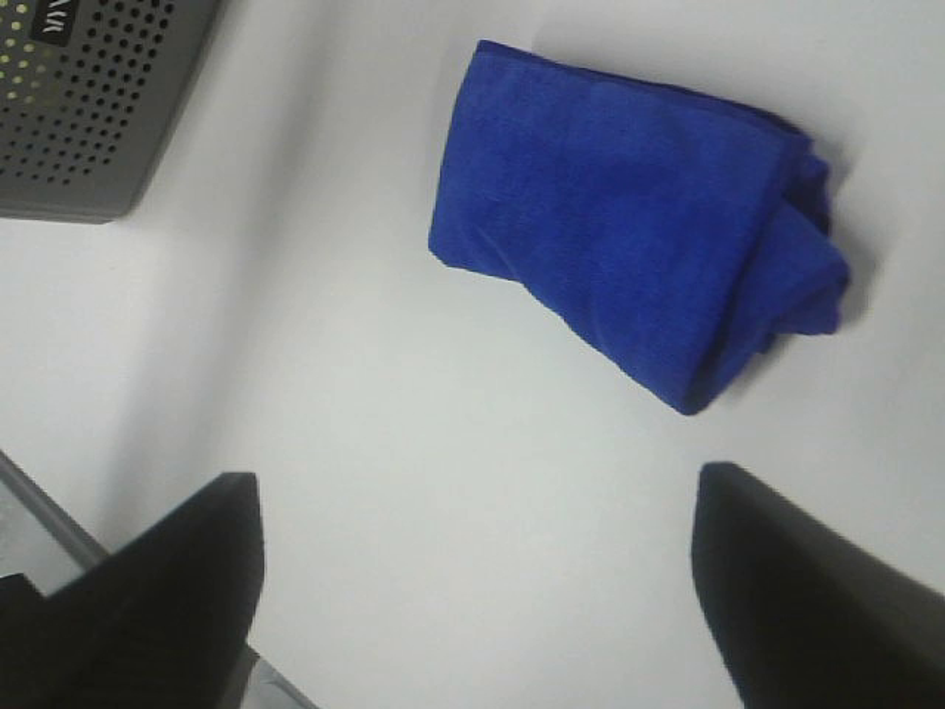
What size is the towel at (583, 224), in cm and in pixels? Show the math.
Actual size: about 17.3 cm
Edges: (439, 185), (842, 295)
Apparent size = sqrt((842 - 439)^2 + (295 - 185)^2) = 418 px
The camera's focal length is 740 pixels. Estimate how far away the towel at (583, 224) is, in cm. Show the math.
Distance = focal length * actual size / apparent size = 740 * 17.3 / 418 = 30.6 cm
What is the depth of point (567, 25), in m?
0.343
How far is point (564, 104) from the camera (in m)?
0.307
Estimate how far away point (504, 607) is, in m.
0.367
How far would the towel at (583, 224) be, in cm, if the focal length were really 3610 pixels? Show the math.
Distance = focal length * actual size / apparent size = 3610 * 17.3 / 418 = 149.4 cm
